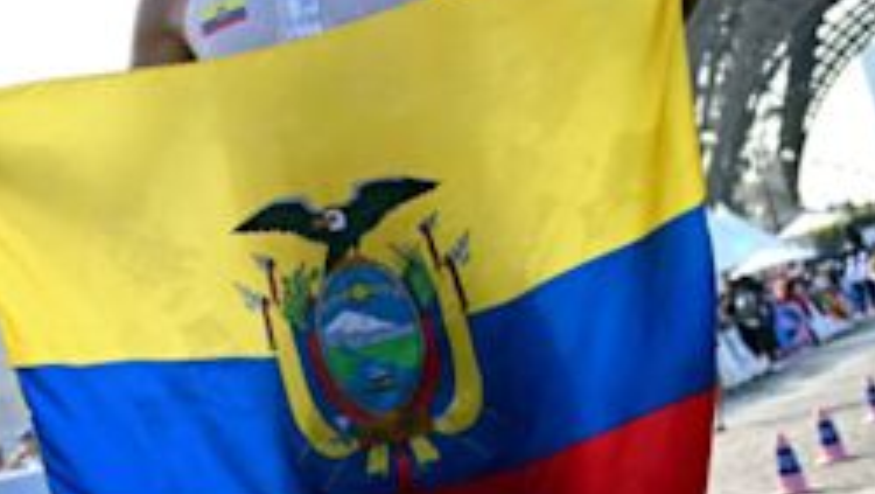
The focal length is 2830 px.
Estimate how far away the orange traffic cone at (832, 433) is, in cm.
1535.9
